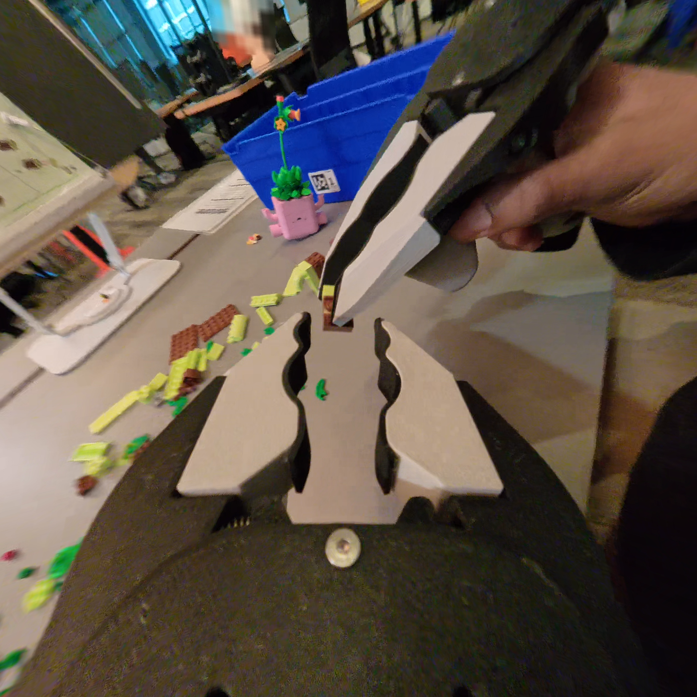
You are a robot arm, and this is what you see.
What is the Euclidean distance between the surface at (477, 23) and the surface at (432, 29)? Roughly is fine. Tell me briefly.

~565 cm

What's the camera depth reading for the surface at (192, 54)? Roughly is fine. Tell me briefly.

Depth: 184 cm.

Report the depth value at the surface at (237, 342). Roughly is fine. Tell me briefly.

Close to 30 cm.

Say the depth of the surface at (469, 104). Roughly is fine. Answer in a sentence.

That's 11 cm.

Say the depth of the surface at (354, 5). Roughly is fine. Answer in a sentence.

It's 314 cm away.

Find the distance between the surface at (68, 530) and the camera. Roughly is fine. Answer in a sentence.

I'd estimate 22 cm.

